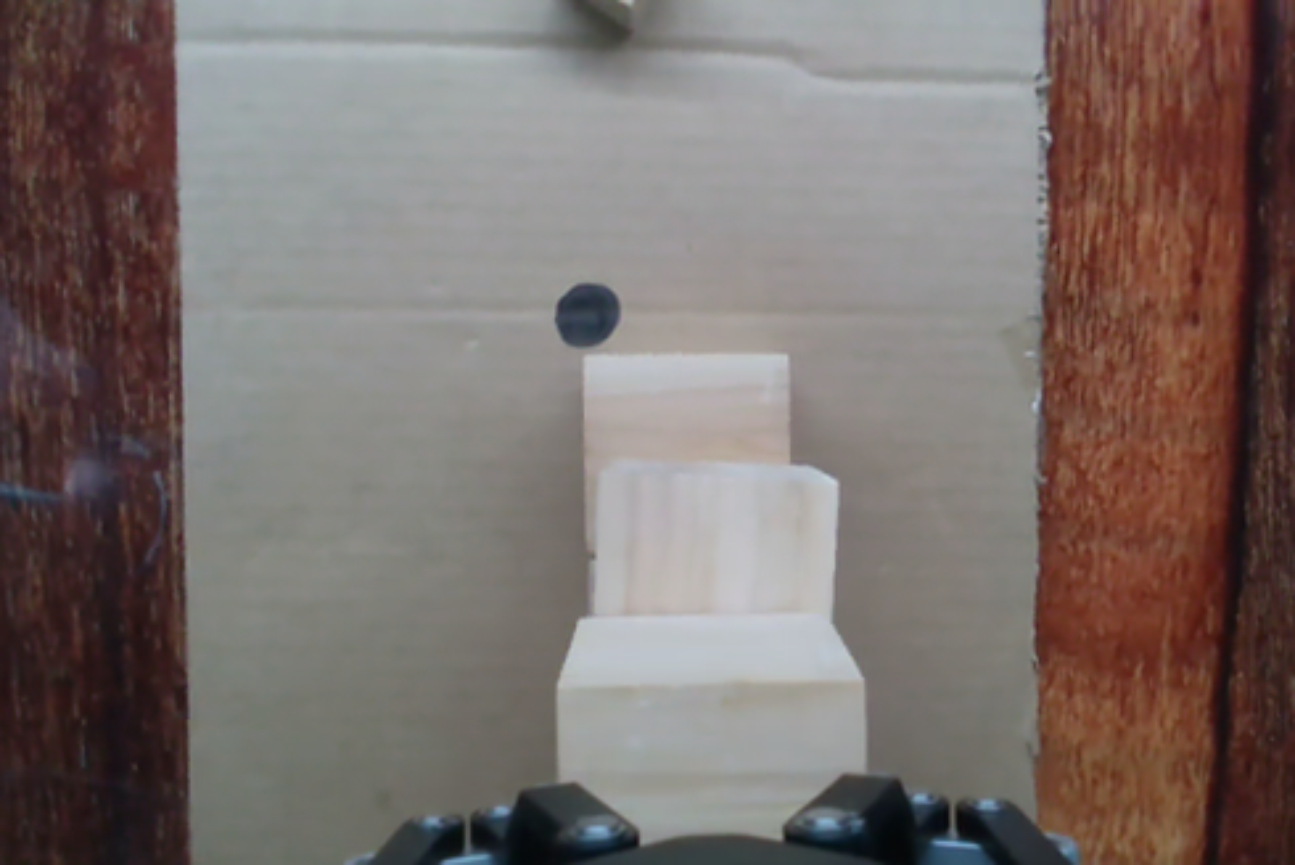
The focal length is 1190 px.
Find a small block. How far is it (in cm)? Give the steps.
Location: (714, 540)
Endpoints: (599, 537), (837, 543)
Apparent size = sqrt((837 - 599)^2 + (543 - 537)^2) = 238 px
Real size: about 5.8 cm
Distance from the camera = focal length * real size / apparent size = 1190 * 5.8 / 238 = 29.0 cm
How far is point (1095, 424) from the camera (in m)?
0.422
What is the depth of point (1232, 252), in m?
0.420
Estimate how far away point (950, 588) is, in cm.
41.7
